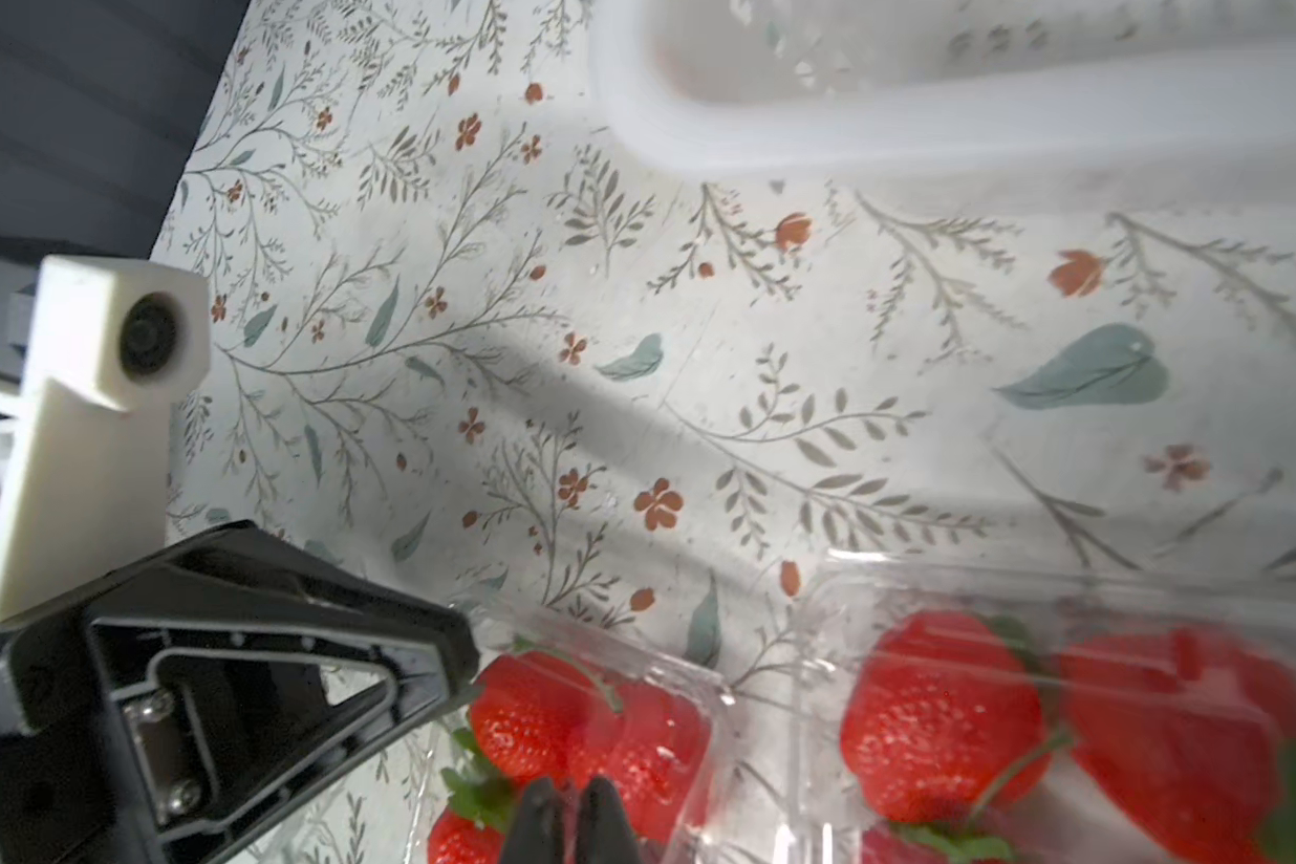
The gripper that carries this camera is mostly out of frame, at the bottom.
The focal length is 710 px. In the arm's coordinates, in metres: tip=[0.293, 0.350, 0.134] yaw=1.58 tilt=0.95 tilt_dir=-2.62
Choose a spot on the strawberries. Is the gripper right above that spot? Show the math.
Strawberries: pixel (942, 715)
Where the gripper would land: (834, 749)
Offset right in the image ~ 0.033 m
Offset up in the image ~ 0.011 m
Image right, in the arm's axes = (cos(yaw), sin(yaw)) = (cos(1.58), sin(1.58)) = (-0.009, 1.000)
Image up, in the arm's axes = (-sin(yaw), cos(yaw)) = (-1.000, -0.009)
Move = offset right * image right + offset up * image up = 0.033 * (-0.009, 1.000) + 0.011 * (-1.000, -0.009) = (-0.011, 0.033) m
Target = tip + move = (0.293, 0.350) + (-0.011, 0.033) = (0.282, 0.383) m
Distance to move = sqrt((-0.011)**2 + 0.033**2) = 0.035 m
Lined up (within 0.02 m)? 0.035 >= 0.02, so no
